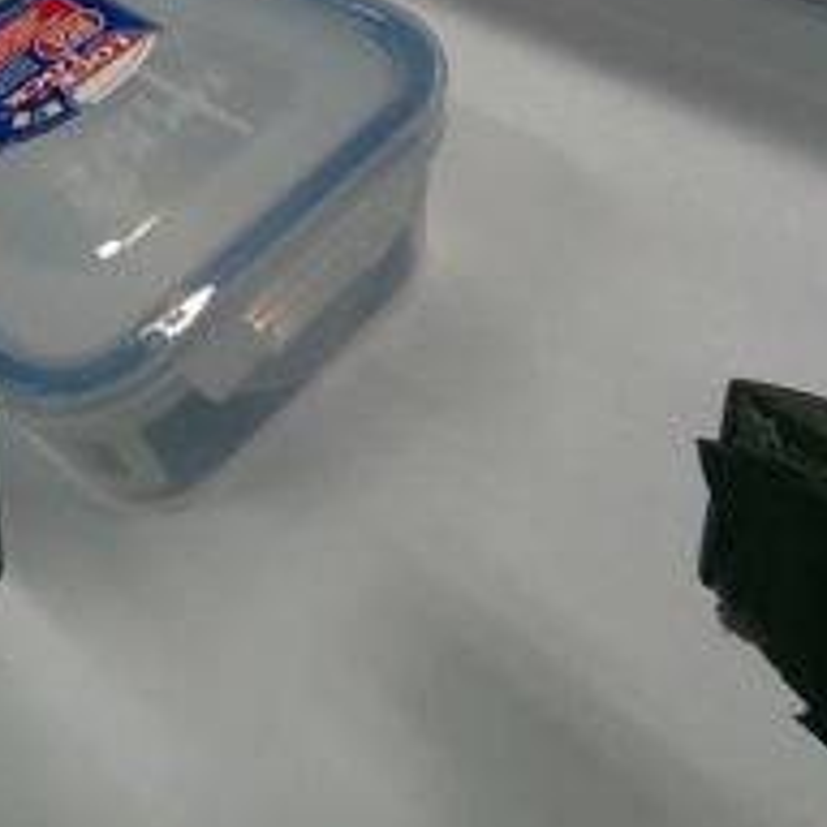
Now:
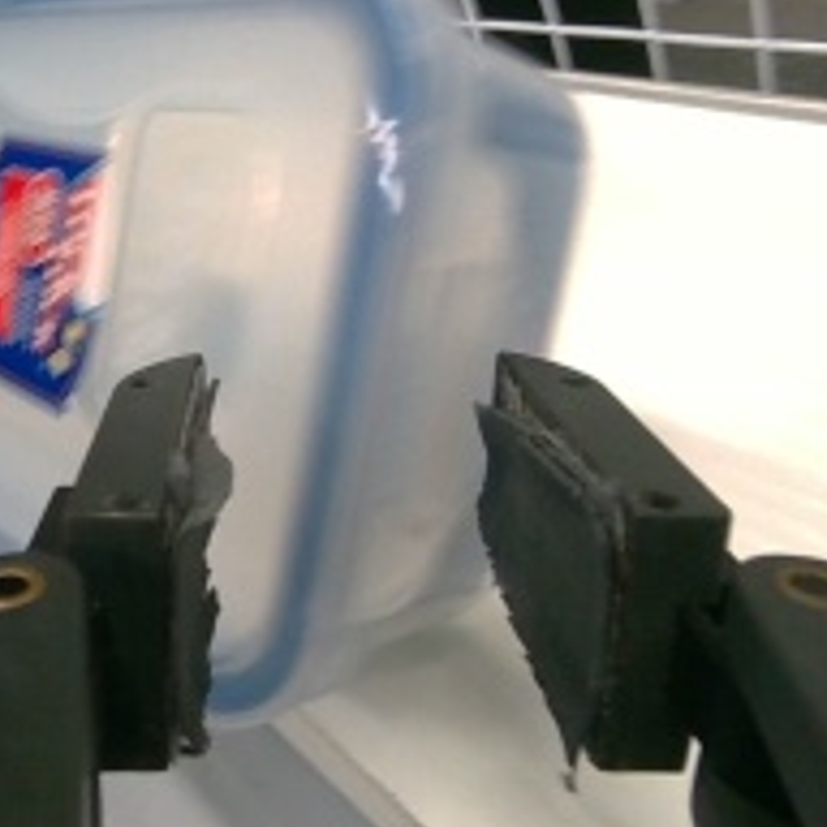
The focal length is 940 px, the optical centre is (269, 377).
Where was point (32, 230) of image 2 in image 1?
moved
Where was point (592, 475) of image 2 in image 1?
on the gripper
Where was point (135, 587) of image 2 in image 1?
on the gripper
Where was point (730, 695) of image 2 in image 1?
on the gripper
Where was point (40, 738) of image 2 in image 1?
on the gripper
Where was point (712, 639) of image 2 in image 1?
on the gripper
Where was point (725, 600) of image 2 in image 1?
on the gripper
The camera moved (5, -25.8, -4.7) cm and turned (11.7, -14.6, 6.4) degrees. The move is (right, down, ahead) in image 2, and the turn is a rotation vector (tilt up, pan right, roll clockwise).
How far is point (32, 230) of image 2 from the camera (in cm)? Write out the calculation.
Same point in image 1: it moved, so can't triangulate
Estimated depth ≈ 17.6 cm
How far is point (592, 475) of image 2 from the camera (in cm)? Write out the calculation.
Same point in image 1: it moves with the camera, so can't triangulate
Estimated depth ≈ 8.1 cm
